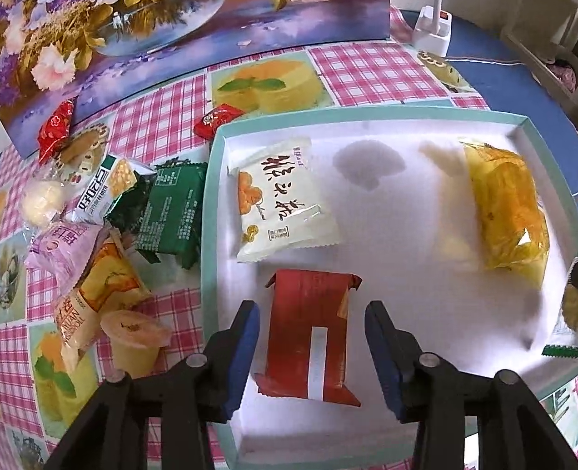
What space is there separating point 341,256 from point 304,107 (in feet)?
0.484

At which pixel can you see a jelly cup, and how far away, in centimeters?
(134, 338), 14.3 centimeters

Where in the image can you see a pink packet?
(66, 242)

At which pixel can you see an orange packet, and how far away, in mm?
(93, 288), 149 mm

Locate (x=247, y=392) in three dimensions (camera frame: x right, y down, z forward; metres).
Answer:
(-0.027, 0.097, 0.152)

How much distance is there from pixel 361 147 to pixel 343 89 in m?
0.081

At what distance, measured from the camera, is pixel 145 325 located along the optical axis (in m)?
0.161

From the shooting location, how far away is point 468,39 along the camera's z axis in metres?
0.292

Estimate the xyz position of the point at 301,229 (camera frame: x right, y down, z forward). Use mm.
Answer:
(8, -3, 175)

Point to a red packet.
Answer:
(311,336)

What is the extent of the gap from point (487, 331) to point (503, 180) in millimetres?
106

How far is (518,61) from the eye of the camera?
0.269 metres

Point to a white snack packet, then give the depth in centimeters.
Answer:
[282, 202], 17.8 centimeters

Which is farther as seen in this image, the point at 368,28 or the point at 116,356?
the point at 368,28

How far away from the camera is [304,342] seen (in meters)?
0.137

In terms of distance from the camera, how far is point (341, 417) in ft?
0.459

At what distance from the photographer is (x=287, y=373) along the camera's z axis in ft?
0.433

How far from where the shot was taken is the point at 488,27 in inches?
13.00

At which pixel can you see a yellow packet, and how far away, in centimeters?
(505, 215), 14.0 centimeters

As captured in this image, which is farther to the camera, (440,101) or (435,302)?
(440,101)

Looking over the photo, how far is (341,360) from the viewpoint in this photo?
0.431 ft

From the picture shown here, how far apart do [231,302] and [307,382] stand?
0.237 feet

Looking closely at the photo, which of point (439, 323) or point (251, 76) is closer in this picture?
point (439, 323)
